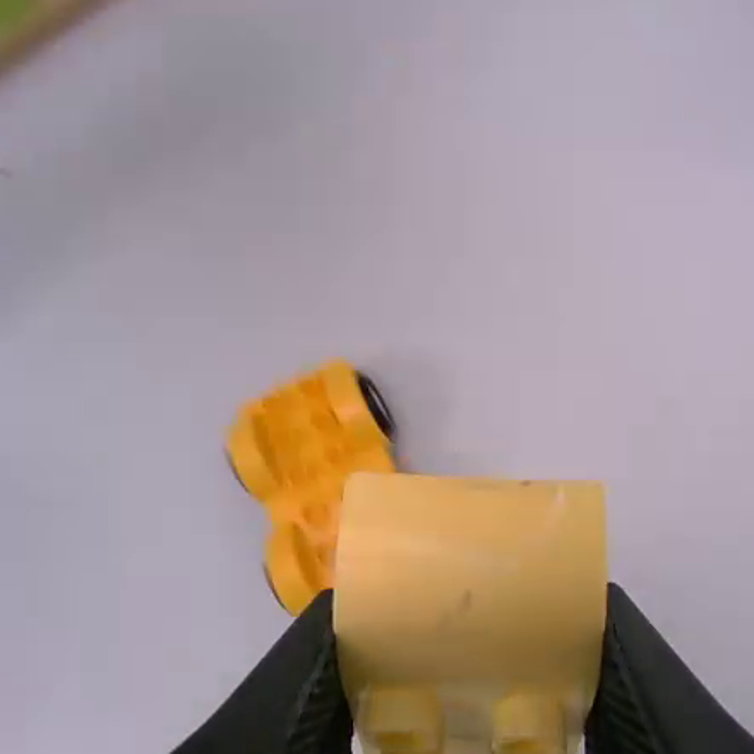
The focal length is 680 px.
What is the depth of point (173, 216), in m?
0.338
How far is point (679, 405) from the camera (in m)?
0.261
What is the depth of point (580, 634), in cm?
7.8
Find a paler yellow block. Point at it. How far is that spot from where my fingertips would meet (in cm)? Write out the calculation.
Where the fingertips would meet: pixel (471, 624), depth ≈ 9.5 cm
Paler yellow block: pixel (470, 580), depth ≈ 7.8 cm
Forward = object depth − fingertip depth = 7.8 − 9.5 = -1.7 cm
Right of the fingertips ≈ 0.0 cm
Down from the fingertips ≈ -1.1 cm
Straight-line distance = √(forward² + right² + down²) = √((-1.7)² + 0.0² + (-1.1)²) = 2.0 cm
